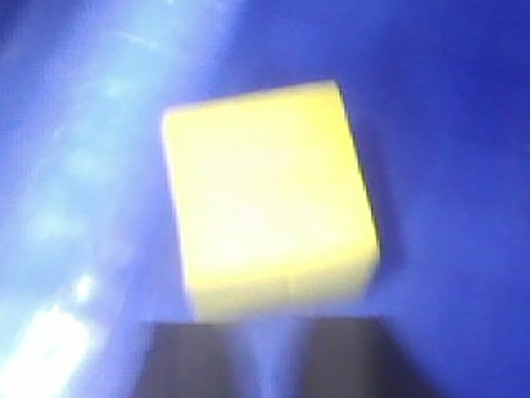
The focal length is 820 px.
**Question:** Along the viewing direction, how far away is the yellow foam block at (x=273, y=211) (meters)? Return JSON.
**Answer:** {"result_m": 0.262}

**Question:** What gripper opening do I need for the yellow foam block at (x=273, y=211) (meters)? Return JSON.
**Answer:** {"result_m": 0.061}

